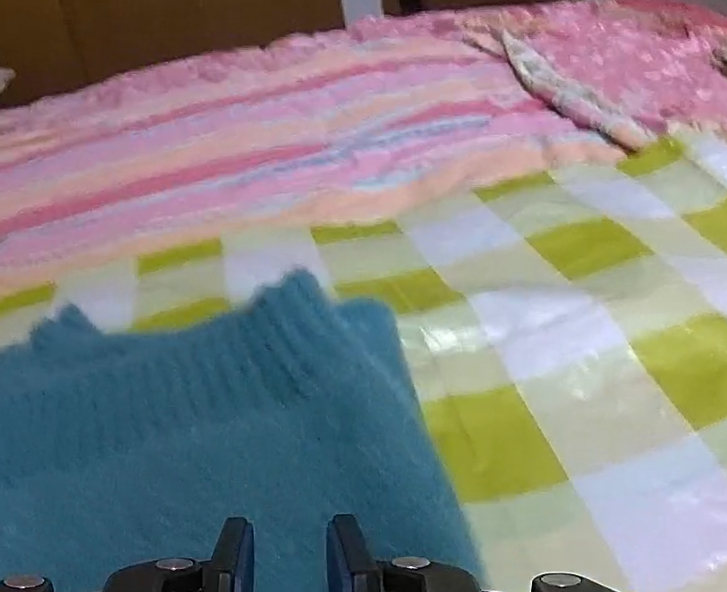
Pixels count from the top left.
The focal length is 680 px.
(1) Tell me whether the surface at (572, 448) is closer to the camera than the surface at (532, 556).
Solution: no
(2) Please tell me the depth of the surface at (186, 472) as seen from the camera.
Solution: 8.4in
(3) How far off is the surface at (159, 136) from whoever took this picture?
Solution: 27.1in
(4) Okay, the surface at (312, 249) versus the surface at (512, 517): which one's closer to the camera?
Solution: the surface at (512, 517)
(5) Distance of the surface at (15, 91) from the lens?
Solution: 75.4in
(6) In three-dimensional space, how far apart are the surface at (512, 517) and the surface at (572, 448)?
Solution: 1.6in
